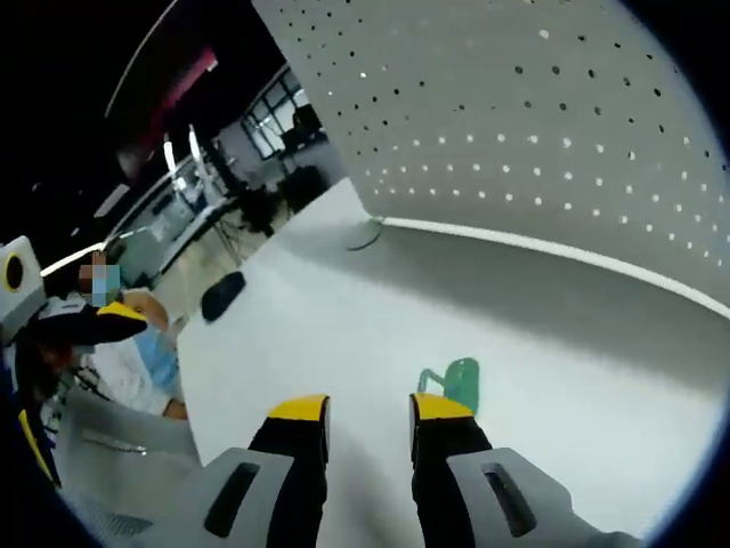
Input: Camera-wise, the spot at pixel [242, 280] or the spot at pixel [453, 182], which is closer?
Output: The spot at pixel [453, 182].
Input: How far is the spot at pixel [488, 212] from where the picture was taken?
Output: Approximately 19.4 centimeters.
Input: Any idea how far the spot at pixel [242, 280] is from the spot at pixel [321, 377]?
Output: Approximately 25.4 centimeters.
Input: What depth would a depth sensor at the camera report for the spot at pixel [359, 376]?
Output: Approximately 17.1 centimeters.
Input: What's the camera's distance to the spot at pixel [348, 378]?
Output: Approximately 17.4 centimeters.
